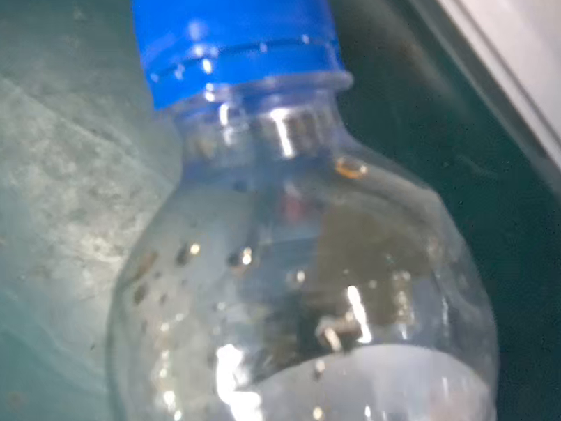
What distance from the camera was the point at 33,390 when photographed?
0.410 feet

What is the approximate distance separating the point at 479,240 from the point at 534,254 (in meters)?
0.01

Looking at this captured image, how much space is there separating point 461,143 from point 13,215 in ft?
0.35

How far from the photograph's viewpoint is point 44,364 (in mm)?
124

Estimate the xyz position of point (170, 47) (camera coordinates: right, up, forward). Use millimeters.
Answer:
(-14, 20, 66)

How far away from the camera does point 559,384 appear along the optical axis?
0.353 ft

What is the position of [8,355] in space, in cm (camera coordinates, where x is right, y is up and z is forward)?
(-6.5, -3.3, 12.5)

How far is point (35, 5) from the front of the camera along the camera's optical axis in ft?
0.37

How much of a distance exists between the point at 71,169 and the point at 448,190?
3.47 inches

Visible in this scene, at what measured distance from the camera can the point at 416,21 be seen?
10.2 cm

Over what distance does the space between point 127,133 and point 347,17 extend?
5.6 cm

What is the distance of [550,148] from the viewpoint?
0.274 feet

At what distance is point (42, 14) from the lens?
11.3 cm

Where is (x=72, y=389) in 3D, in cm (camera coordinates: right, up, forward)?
(-5.0, -4.1, 12.4)

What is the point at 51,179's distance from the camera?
118mm

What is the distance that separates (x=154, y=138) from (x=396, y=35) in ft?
0.20

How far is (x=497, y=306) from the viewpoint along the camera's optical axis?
0.11 metres
